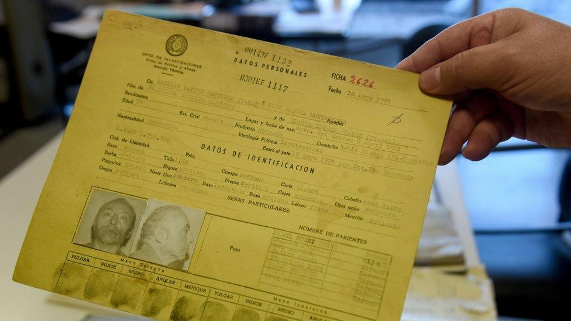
**How wide should I open the fingers to get around the mugshot photo at pixel (167,234) (mm)?**
43 millimeters.

**Find the distance between the mugshot photo at pixel (167,234) and the camera. Report lengths in mm.**
489 millimeters.

